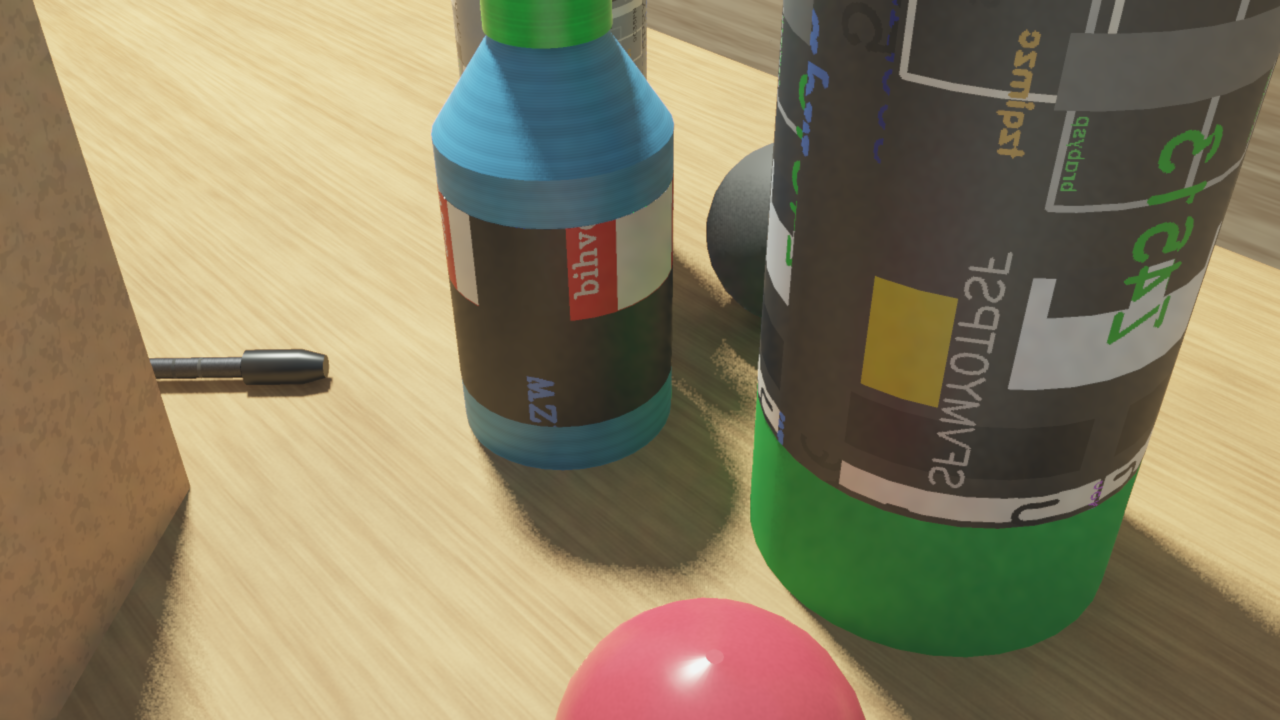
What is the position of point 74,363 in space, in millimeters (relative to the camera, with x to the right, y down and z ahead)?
(-121, 1, 245)

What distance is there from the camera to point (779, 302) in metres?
0.24

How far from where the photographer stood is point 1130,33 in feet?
0.56

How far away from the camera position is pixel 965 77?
0.18 metres

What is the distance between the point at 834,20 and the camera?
192mm

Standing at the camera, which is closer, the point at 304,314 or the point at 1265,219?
the point at 304,314

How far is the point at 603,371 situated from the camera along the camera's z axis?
28.9 cm

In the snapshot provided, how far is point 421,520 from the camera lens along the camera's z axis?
291 mm

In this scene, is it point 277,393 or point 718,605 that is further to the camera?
point 277,393

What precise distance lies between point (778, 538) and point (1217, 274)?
21.0 centimetres

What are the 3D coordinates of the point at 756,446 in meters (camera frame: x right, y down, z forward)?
(0.028, 0.021, 0.273)

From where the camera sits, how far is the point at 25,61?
0.734ft

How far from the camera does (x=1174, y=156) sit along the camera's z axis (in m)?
0.18

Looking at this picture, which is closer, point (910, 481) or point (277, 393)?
point (910, 481)

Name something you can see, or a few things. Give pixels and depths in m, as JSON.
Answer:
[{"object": "bottle", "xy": [558, 237], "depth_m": 0.264}]

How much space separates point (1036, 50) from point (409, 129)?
0.35 meters

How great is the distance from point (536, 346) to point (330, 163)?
211 millimetres

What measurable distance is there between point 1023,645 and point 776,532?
0.06 m
